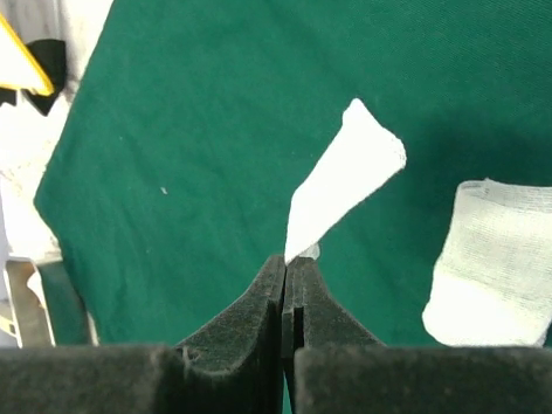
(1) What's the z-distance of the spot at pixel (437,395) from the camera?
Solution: 3.1 centimeters
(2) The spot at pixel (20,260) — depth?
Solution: 53.7 centimeters
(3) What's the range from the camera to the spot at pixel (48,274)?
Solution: 49.5 centimeters
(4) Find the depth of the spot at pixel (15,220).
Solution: 69.7 centimeters
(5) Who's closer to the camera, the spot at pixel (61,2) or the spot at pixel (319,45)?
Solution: The spot at pixel (319,45)
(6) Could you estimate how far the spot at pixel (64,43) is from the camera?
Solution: 45.4 centimeters
